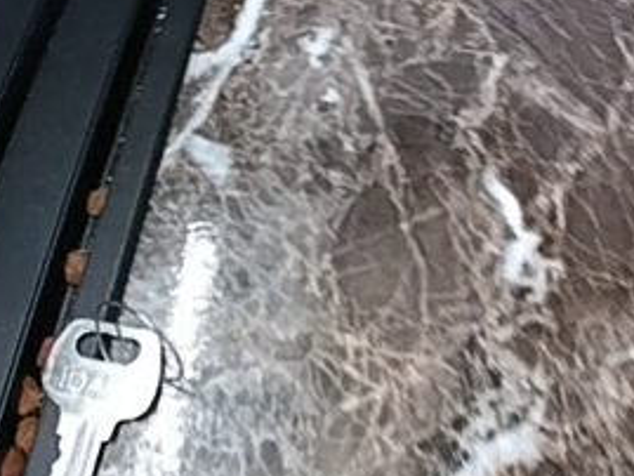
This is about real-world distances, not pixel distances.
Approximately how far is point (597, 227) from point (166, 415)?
10.0 centimetres

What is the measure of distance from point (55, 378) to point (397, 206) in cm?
8.2

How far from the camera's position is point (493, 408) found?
0.510ft

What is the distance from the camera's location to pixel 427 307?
166 mm

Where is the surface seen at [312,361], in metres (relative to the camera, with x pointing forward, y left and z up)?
(0.162, 0.001, -0.025)

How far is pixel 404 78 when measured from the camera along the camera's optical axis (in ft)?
0.632

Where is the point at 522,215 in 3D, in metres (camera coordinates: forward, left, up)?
(0.174, -0.045, 0.004)

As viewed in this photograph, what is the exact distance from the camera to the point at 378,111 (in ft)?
0.620

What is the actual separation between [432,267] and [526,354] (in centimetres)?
2.7

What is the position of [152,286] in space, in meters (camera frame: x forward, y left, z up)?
(0.172, 0.035, -0.011)

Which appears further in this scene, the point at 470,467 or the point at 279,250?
the point at 279,250

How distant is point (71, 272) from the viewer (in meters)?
0.180

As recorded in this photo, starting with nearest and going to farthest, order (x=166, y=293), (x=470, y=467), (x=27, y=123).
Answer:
(x=470, y=467) < (x=166, y=293) < (x=27, y=123)

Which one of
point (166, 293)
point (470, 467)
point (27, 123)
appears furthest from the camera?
point (27, 123)

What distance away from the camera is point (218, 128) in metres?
0.190

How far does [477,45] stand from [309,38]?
43mm

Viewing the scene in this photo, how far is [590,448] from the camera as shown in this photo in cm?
15.0

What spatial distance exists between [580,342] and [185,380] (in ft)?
0.266

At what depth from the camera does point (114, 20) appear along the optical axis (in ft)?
0.678

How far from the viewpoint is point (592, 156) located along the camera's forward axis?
0.589 feet

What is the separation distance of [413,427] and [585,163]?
7.2 centimetres

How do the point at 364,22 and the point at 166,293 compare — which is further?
the point at 364,22

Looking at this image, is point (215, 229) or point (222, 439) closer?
point (222, 439)
